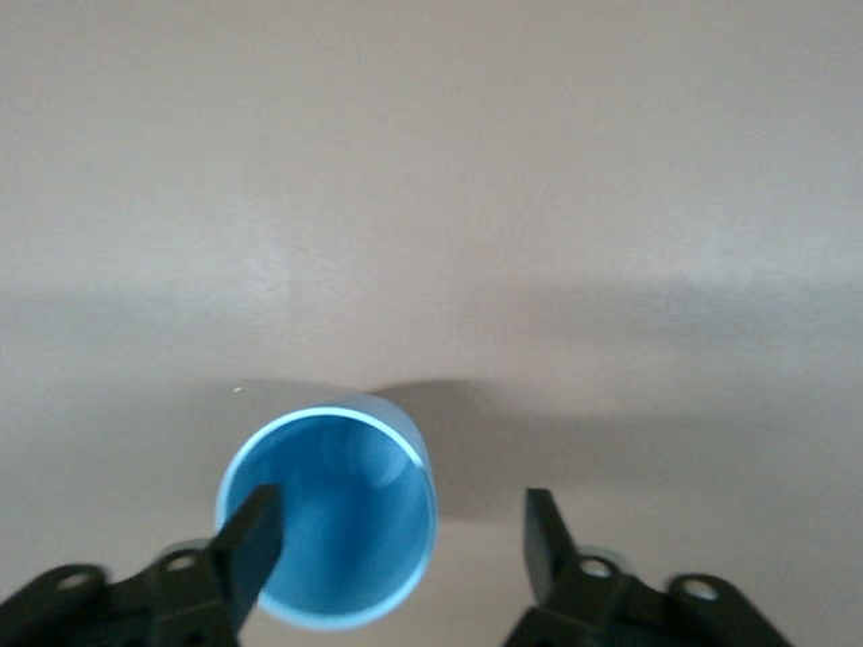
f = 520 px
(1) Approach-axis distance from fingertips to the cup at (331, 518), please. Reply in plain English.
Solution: Depth-wise, along the approach, the cup at (331, 518) lies in front of the fingers by 0.090m.
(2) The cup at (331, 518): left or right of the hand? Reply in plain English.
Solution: Aligning the TCP with the cup at (331, 518) requires a shift to the left.
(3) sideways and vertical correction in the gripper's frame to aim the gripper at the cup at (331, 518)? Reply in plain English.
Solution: In the end effector's frame, pointing the fingers straight at the cup at (331, 518) calls for a shift of 0.041m to the left and 0.039m down.
